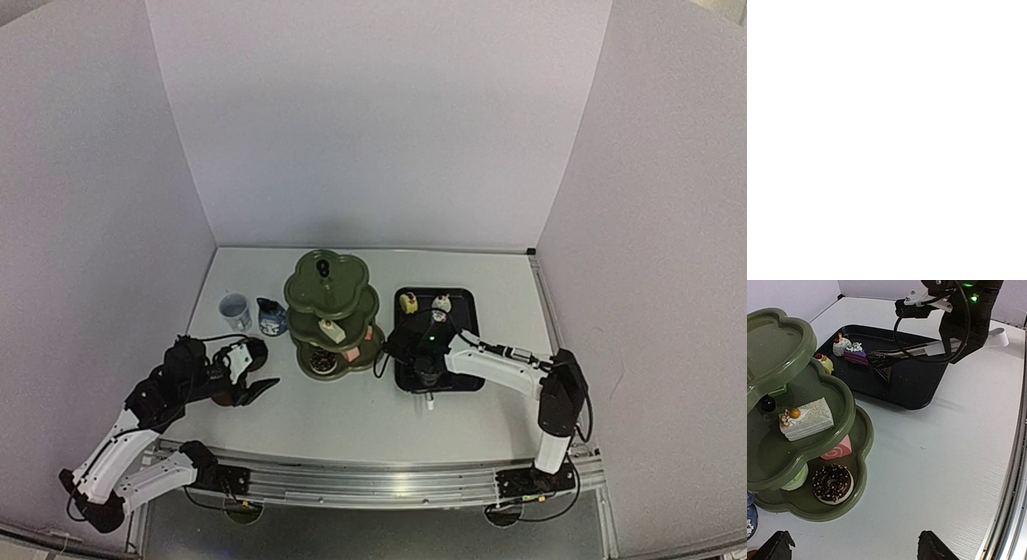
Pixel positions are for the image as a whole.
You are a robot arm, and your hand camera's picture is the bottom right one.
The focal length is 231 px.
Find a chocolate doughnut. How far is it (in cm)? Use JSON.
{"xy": [832, 482], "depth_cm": 37.6}
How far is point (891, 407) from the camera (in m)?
0.475
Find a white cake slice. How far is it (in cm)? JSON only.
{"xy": [807, 418], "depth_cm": 28.2}
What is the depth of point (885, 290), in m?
0.772
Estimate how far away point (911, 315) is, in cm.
31.4
